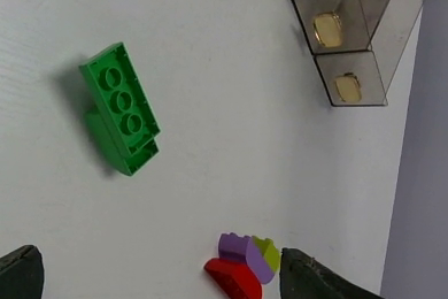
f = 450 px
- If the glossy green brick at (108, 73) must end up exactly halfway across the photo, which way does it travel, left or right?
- right
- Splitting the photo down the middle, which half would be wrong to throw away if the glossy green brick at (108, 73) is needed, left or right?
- left
